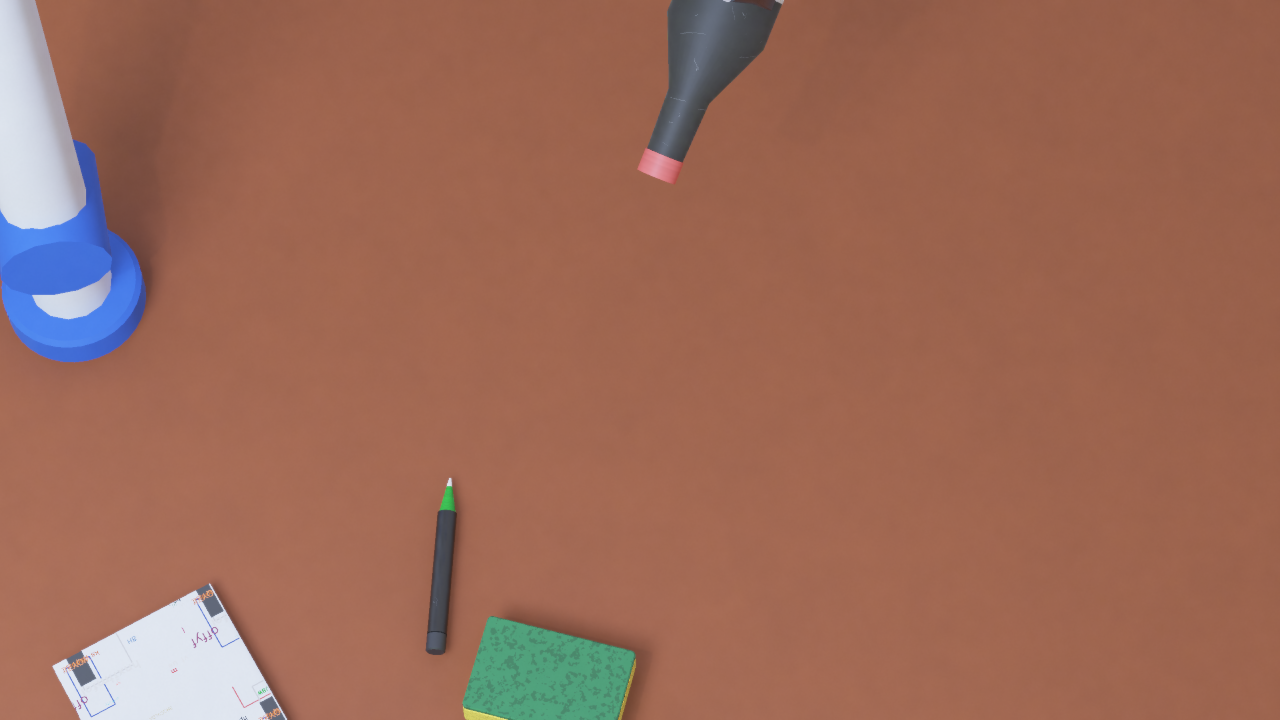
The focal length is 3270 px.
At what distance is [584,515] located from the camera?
2520 millimetres

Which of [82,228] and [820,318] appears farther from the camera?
[820,318]

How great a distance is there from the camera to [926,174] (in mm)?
2648

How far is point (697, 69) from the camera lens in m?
2.362

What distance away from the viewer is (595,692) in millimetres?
2426

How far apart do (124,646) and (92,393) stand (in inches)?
8.65

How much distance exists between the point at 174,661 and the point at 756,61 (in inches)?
27.25

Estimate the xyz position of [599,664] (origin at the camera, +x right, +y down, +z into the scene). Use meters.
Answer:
(-0.030, 0.227, 2.435)

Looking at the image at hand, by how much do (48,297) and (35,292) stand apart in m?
0.050

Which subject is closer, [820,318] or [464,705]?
[464,705]

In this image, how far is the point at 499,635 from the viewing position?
96.23 inches

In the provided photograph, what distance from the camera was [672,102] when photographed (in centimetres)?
237.6

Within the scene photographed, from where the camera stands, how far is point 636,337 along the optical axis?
101.77 inches

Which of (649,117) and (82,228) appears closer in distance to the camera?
(82,228)

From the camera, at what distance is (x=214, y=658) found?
2454 millimetres

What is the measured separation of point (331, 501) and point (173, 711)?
207mm

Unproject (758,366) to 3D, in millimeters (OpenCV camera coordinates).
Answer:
(93, 5, 2575)
